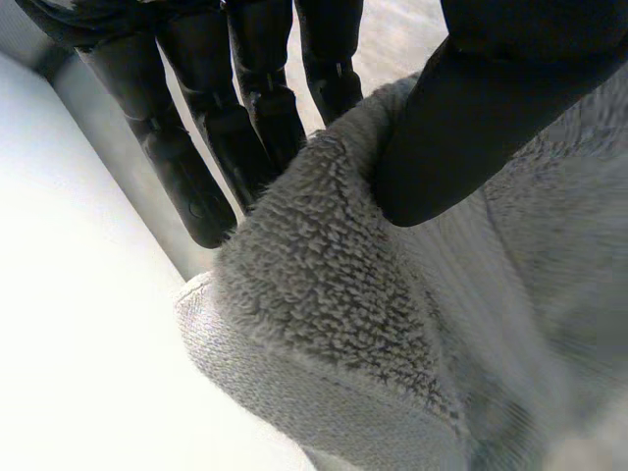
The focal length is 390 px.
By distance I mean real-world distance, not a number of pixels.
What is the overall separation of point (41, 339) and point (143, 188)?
0.485 meters

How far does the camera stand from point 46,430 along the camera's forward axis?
37.2 centimetres

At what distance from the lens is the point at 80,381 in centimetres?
43.8

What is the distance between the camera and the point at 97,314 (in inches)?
20.92

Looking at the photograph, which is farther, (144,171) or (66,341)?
(144,171)

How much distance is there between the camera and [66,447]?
37.5cm

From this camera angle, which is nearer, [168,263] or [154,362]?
[154,362]

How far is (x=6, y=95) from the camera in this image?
838 millimetres

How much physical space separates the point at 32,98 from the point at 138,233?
0.477 m

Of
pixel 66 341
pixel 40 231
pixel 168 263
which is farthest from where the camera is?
pixel 168 263

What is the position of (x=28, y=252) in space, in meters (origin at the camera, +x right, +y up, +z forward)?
(-0.397, -0.019, 0.529)

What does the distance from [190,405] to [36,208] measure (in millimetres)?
405

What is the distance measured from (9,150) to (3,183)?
0.405 feet

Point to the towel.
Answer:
(392, 323)

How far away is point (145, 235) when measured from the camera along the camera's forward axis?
0.787m

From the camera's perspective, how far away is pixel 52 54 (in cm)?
110.5

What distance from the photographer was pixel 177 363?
565 mm

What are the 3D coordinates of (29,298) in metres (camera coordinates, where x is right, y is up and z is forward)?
(-0.353, -0.074, 0.472)
